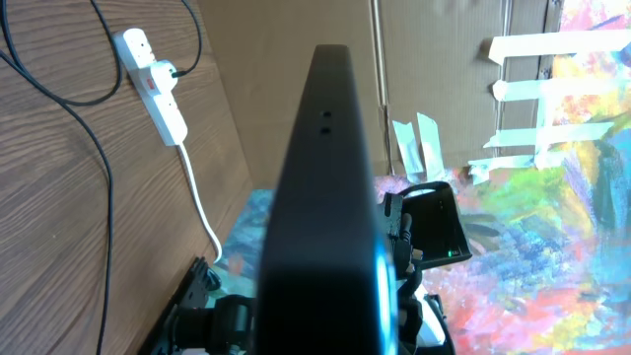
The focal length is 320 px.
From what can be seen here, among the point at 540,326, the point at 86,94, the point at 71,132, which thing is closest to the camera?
the point at 71,132

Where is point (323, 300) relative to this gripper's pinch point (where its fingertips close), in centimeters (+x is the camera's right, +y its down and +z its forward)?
(0.2, -1.7, -5.0)

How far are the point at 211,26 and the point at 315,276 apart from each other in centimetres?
93.9

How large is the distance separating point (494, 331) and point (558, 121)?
89.1 cm

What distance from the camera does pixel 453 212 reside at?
9.57 inches

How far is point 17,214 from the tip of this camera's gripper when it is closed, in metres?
0.409

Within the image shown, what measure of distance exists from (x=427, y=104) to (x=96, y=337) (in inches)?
33.81

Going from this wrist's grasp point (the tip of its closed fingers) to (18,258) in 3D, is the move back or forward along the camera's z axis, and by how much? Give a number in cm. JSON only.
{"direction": "forward", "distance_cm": 24.5}

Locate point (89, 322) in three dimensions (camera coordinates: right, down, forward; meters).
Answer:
(-0.295, 0.188, 0.412)

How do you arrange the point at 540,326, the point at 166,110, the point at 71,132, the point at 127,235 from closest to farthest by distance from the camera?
1. the point at 71,132
2. the point at 127,235
3. the point at 166,110
4. the point at 540,326

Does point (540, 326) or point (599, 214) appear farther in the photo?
point (540, 326)

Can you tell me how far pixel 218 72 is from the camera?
2.887ft

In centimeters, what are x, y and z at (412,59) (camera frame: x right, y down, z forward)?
(25.0, -30.8, 82.8)

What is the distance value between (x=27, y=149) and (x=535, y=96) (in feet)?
3.446

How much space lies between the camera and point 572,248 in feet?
3.514

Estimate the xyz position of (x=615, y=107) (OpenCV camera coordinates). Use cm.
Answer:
(79.7, -18.7, 84.4)

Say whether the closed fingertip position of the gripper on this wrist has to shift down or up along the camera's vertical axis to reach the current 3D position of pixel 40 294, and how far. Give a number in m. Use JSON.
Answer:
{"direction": "down", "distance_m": 0.097}

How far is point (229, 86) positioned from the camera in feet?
2.976

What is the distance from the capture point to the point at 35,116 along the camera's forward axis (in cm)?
37.7

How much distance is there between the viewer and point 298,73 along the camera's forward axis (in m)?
0.872

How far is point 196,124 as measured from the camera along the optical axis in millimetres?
736

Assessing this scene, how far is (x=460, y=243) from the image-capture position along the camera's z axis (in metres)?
0.246

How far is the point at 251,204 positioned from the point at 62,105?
71.8 centimetres

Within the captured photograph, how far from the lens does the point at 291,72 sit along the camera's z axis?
87.2 cm

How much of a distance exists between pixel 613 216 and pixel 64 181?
139.6cm

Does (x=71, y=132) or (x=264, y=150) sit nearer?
(x=71, y=132)

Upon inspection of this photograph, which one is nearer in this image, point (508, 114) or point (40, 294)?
point (40, 294)
